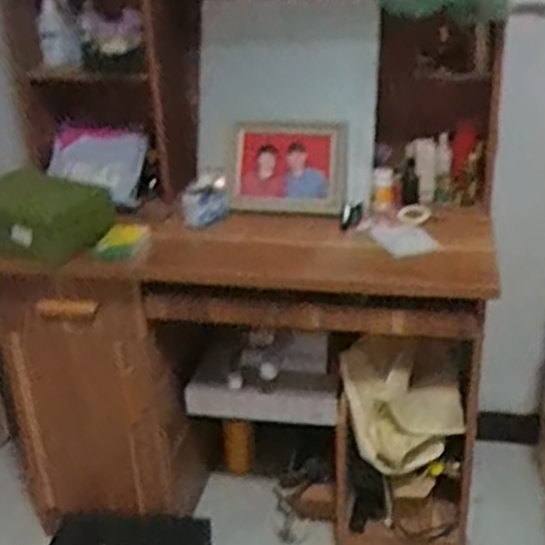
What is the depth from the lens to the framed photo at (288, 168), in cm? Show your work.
Opposite edges: (232, 169), (346, 168)
Actual size parallel to the image plane ≈ 23.9 cm
Size in the image = √((346 − 232)² + (169 − 168)²) = 114 px
Focal length ≈ 770 px
Distance = focal length × actual size / size in the image = 770 × 23.9 / 114 = 161.4 cm
